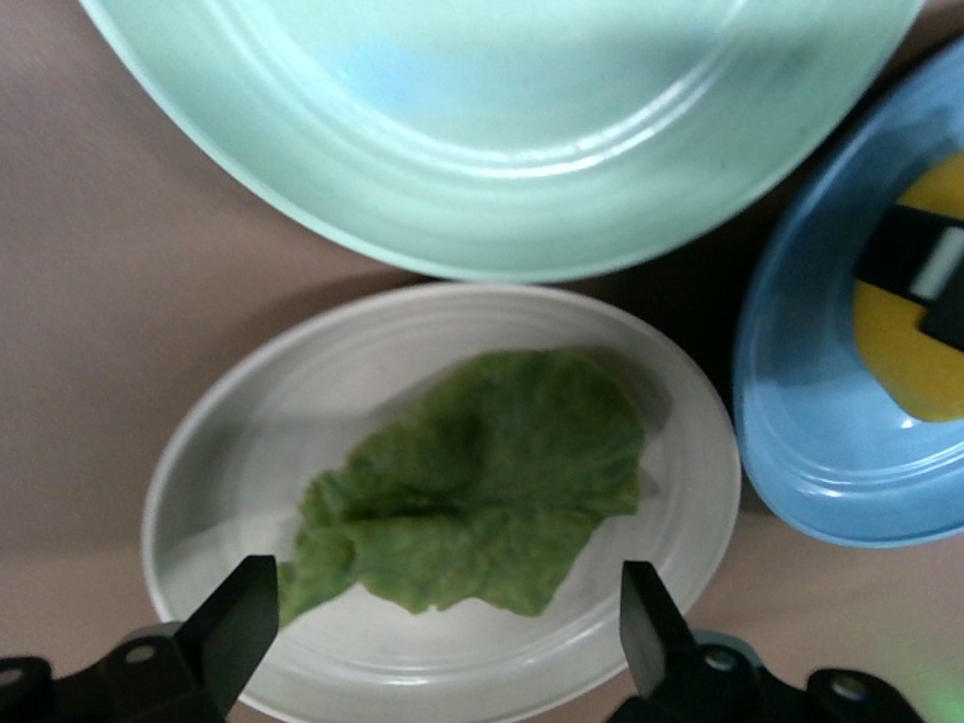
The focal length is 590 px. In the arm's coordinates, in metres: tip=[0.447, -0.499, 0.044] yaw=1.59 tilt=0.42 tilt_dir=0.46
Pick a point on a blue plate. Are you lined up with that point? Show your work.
Blue plate: pixel (859, 473)
Going straight down, the gripper lands at: (435, 508)
Error right in the image ≈ 0.175 m
Error up in the image ≈ -0.019 m (measured in the arm's xy plane; from this camera angle, the point appears above the landing spot)
Image right, in the arm's axes = (cos(yaw), sin(yaw)) = (cos(1.59), sin(1.59)) = (-0.019, 1.000)
Image up, in the arm's axes = (-sin(yaw), cos(yaw)) = (-1.000, -0.019)
Move = error right * image right + error up * image up = 0.175 * (-0.019, 1.000) + (-0.019) * (-1.000, -0.019) = (0.016, 0.175) m
New position = tip + move = (0.447, -0.499) + (0.016, 0.175) = (0.463, -0.324) m
Distance to move = sqrt(0.016^2 + 0.175^2) = 0.176 m
Lined up (within 0.02 m)? 0.176 >= 0.02, so no
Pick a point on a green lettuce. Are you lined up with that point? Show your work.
Green lettuce: pixel (476, 497)
Going straight down, the gripper lands at: (435, 508)
Error right in the image ≈ 0.014 m
Error up in the image ≈ 0.000 m
Image right, in the arm's axes = (cos(yaw), sin(yaw)) = (cos(1.59), sin(1.59)) = (-0.019, 1.000)
Image up, in the arm's axes = (-sin(yaw), cos(yaw)) = (-1.000, -0.019)
Move = error right * image right + error up * image up = 0.014 * (-0.019, 1.000) + 0.000 * (-1.000, -0.019) = (0.000, 0.014) m
New position = tip + move = (0.447, -0.499) + (0.000, 0.014) = (0.447, -0.485) m
Distance to move = sqrt(0.000^2 + 0.014^2) = 0.014 m
Lined up (within 0.02 m)? 0.014 < 0.02, so yes
